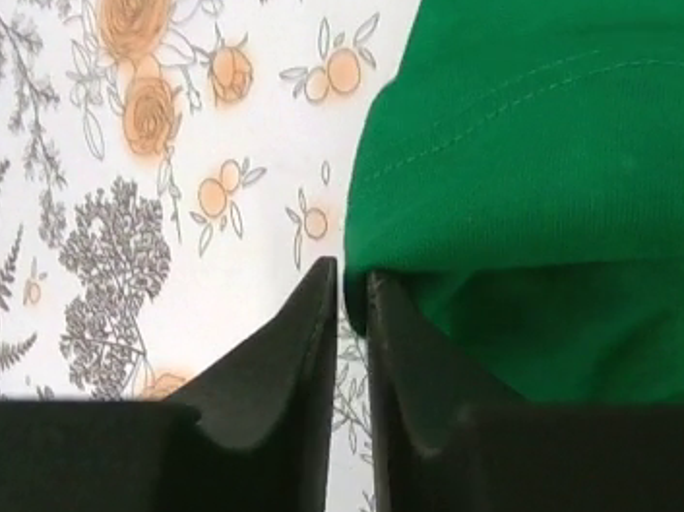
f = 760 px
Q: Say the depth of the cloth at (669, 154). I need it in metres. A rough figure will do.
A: 0.12
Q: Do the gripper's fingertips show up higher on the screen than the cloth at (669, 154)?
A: no
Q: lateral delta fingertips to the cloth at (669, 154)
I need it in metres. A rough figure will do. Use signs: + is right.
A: 0.05
